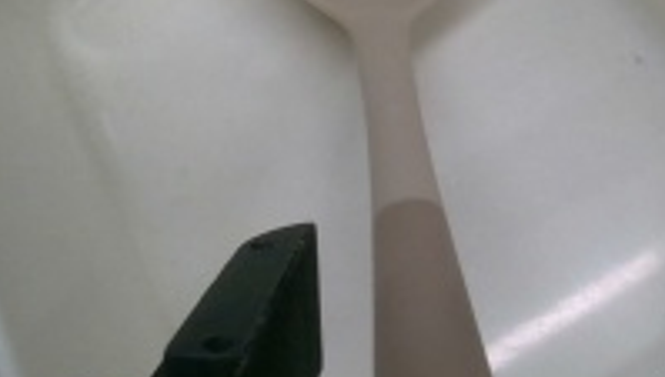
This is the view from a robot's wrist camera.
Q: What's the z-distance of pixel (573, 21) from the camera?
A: About 24.9 centimeters
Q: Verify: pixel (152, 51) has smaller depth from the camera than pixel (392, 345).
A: No
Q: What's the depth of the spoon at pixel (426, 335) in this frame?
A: About 9.3 centimeters
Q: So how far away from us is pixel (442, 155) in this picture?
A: About 22.5 centimeters
